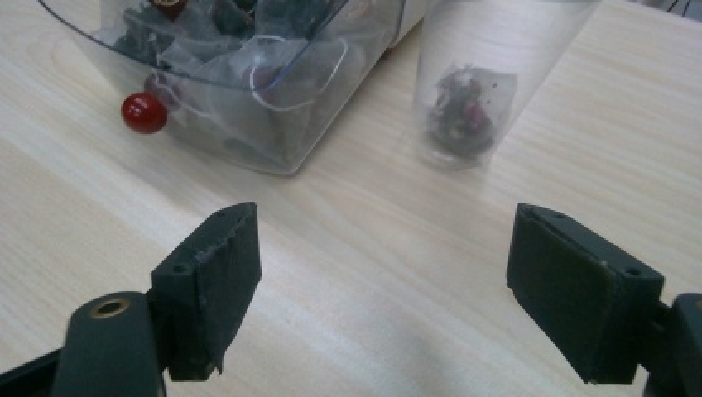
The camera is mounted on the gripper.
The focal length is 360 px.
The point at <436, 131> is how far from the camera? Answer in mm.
173
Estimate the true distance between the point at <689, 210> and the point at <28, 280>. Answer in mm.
308
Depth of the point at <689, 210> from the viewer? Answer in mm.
187
